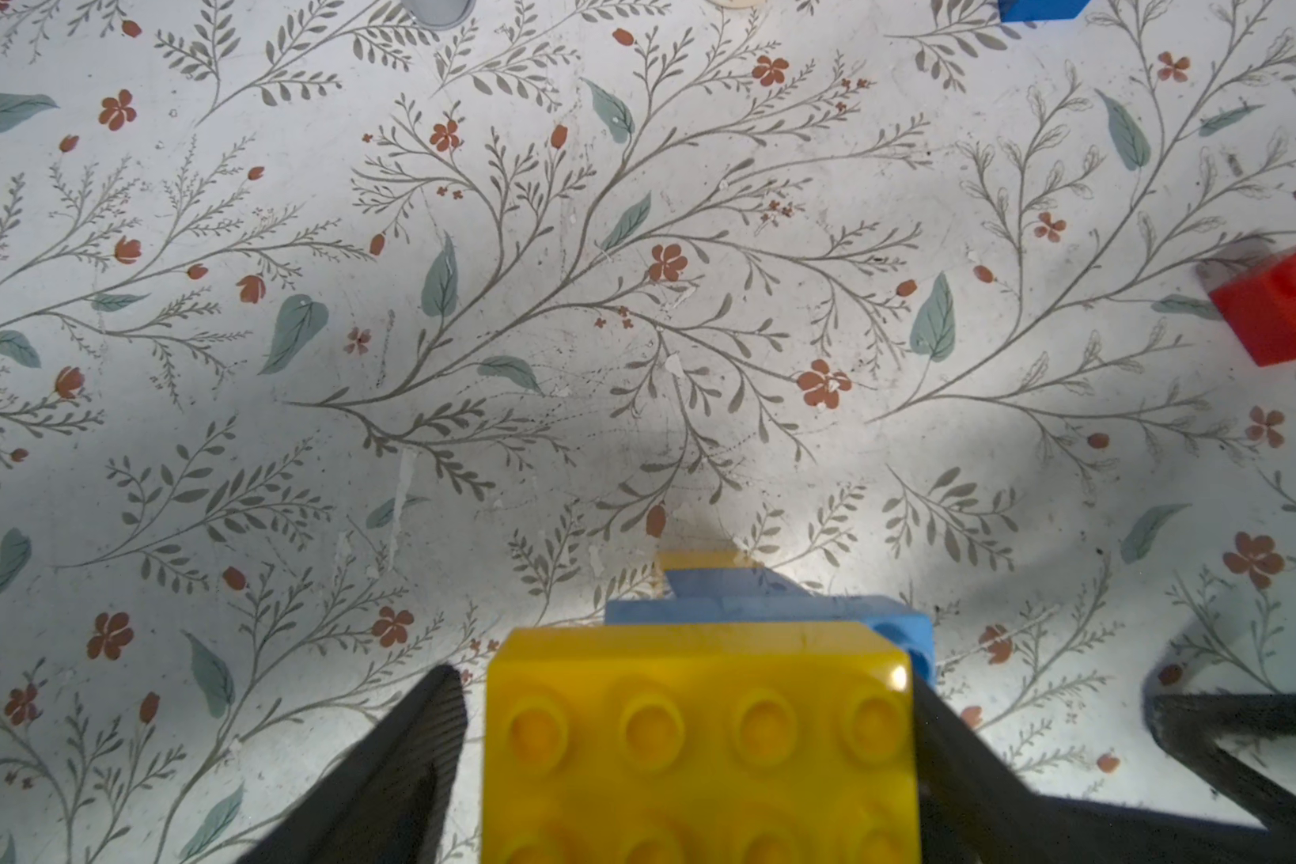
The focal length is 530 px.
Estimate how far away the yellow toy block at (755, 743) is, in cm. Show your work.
Physical size: about 5.9 cm
Edges: (484, 743), (913, 743)
Size in the image = 913 - 484 = 429 px
Distance = focal length * physical size / size in the image = 530 * 5.9 / 429 = 7.3 cm
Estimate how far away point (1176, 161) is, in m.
0.217
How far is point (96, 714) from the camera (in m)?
0.192
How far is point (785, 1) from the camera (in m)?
0.230
